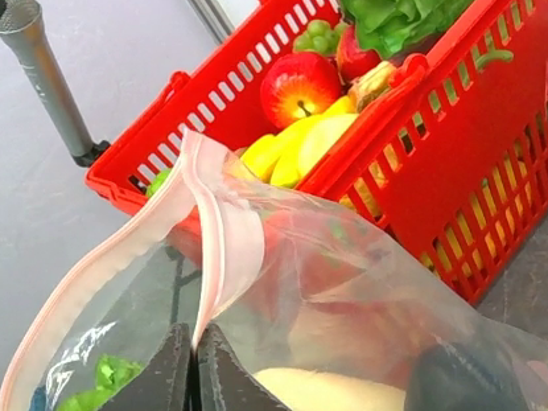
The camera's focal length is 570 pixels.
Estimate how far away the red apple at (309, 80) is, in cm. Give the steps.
True size ≈ 7.3 cm
Edge pixels: (262, 101), (335, 70)
Size in pixels = sqrt((335 - 262)^2 + (101 - 70)^2) = 79 px
Distance = focal length * true size / size in pixels = 570 * 7.3 / 79 = 52.7 cm
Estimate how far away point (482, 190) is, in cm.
43.9
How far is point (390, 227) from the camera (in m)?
0.39
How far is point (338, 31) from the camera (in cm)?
60.9
